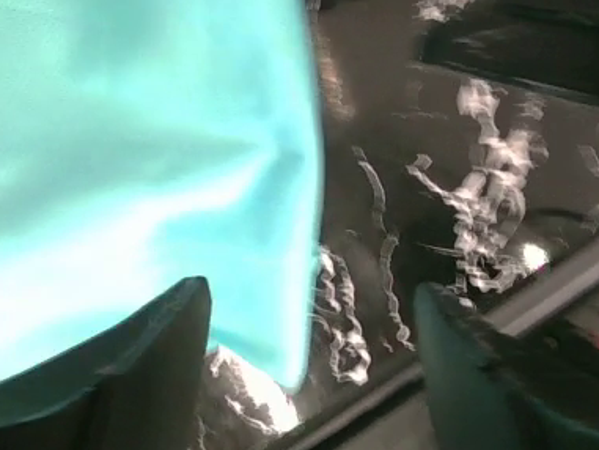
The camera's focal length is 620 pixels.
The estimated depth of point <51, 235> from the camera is 21.9 cm.
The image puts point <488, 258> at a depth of 38.4 cm.
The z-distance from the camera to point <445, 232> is 35.6 cm.
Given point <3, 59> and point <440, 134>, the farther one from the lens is point <440, 134>.
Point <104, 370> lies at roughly 8.9 cm from the camera.
